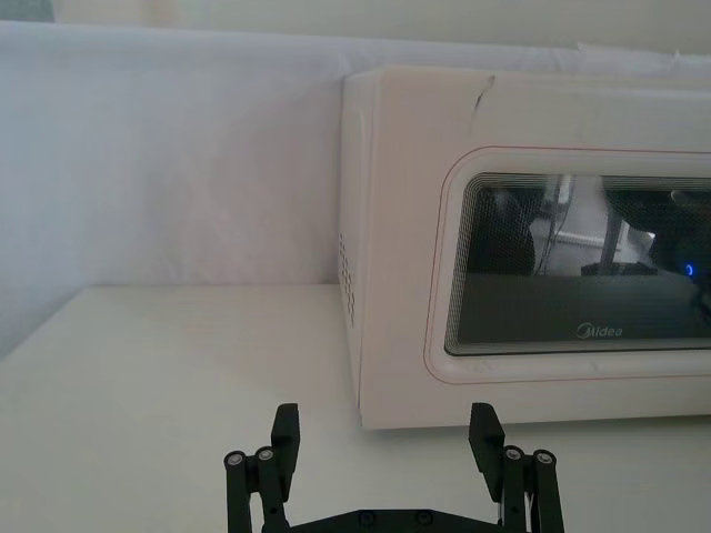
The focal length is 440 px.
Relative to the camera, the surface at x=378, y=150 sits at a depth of 24.3 cm.
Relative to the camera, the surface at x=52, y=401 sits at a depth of 35.5 cm.
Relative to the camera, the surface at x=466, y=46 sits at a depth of 49.5 cm.
